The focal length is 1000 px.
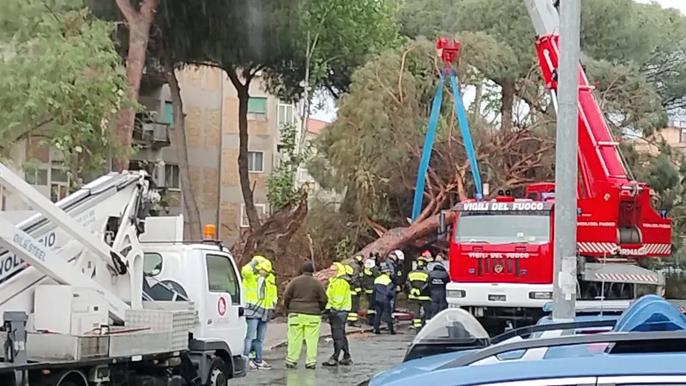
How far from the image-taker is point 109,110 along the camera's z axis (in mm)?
18547

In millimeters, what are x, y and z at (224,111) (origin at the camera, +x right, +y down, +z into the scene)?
(-5818, -3982, 49156)

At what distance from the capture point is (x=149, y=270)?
440 inches

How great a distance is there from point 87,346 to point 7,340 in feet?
3.26

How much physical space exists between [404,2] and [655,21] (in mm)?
9722

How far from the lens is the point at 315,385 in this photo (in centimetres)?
1327

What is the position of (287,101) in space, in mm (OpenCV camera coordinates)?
(-2278, -3769, 41406)

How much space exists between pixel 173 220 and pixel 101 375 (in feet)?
9.33

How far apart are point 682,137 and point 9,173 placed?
147 feet

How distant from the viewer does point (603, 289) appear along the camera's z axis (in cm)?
1600

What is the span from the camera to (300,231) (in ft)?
89.0

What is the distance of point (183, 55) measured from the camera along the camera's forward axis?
35094 mm

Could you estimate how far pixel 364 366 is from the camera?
15.4 meters

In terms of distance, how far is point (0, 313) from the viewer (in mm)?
8734

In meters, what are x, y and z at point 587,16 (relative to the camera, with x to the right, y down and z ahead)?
(8.13, -5.87, 33.44)

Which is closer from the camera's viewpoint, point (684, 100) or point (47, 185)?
point (47, 185)

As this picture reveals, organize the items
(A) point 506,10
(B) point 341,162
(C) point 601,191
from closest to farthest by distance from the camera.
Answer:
(C) point 601,191
(B) point 341,162
(A) point 506,10

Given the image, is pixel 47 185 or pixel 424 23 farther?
pixel 424 23

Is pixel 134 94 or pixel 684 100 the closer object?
pixel 134 94

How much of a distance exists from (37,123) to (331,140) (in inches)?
504

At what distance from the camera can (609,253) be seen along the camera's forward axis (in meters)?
15.7

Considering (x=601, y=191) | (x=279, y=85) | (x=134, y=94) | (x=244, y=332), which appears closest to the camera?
(x=244, y=332)

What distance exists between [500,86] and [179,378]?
68.9 ft
